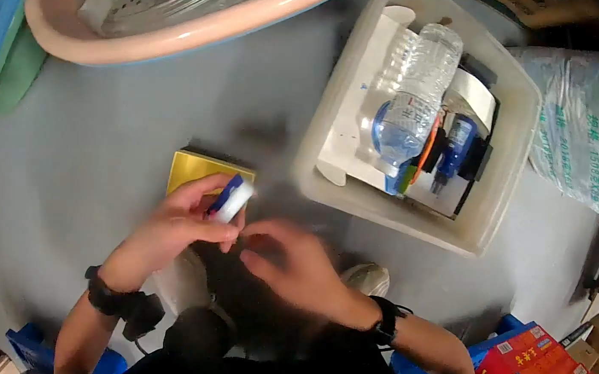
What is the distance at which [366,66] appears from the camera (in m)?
0.32

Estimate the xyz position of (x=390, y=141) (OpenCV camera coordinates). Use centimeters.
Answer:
(11.2, -5.8, 30.8)

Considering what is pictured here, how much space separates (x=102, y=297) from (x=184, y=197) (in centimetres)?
14.9

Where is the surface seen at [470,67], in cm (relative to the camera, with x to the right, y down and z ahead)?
(25.5, -18.8, 30.7)

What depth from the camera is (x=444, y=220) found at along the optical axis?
35.6 cm

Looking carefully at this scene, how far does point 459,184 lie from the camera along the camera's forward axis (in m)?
0.42

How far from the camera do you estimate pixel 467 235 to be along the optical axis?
33.6cm

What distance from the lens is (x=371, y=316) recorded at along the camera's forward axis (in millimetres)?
254

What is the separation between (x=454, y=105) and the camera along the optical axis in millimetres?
363

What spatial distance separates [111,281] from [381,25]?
461 millimetres

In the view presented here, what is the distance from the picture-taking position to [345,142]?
0.34 metres

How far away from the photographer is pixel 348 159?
344 millimetres

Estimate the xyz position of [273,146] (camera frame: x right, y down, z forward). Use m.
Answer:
(-0.044, -0.069, 0.440)

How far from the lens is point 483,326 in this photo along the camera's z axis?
637 millimetres
